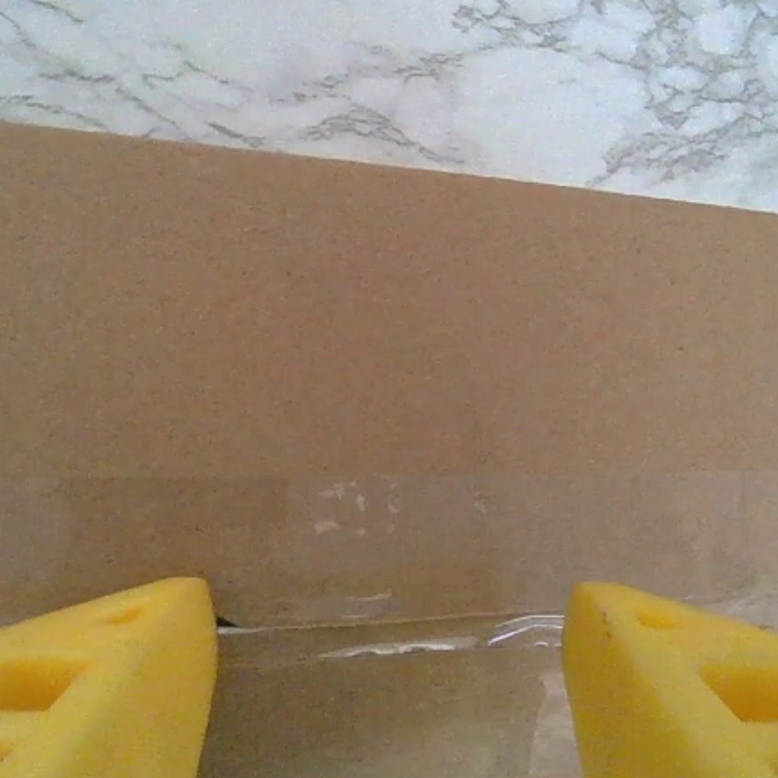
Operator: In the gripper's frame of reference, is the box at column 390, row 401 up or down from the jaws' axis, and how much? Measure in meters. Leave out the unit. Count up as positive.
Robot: 0.023
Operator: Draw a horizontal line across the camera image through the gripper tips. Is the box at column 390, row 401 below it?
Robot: no
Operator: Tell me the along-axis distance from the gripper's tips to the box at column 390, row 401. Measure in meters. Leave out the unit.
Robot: 0.018
